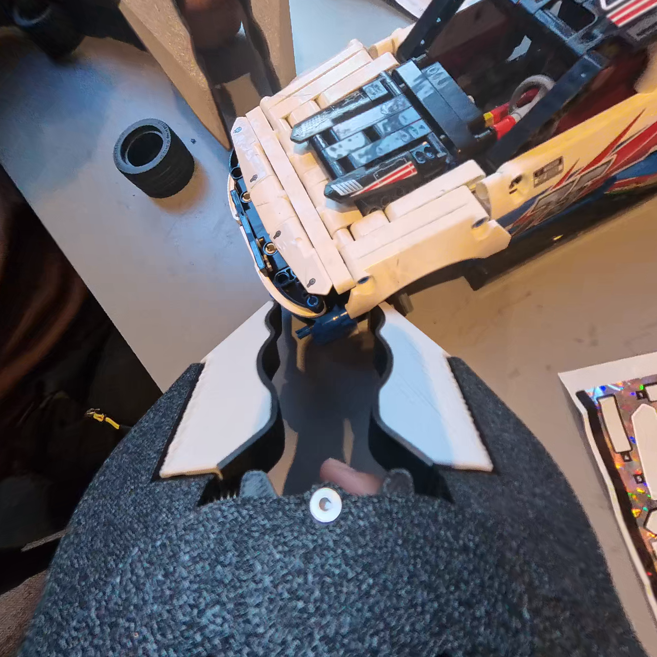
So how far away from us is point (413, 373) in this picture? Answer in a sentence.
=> It's roughly 3.5 inches from the lens.
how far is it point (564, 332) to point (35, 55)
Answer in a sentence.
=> It comes to 18.4 inches.
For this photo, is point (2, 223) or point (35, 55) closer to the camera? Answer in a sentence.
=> Pretty sure it's point (2, 223).
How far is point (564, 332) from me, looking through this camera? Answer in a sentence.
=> Its depth is about 5.3 inches.
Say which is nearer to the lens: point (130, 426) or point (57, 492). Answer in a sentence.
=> That would be point (130, 426).
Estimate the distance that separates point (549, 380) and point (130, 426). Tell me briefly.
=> Just about 13.1 inches.
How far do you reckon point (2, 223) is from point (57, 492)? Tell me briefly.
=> ~12.3 inches
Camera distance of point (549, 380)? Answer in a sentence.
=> It's roughly 5.2 inches from the lens.
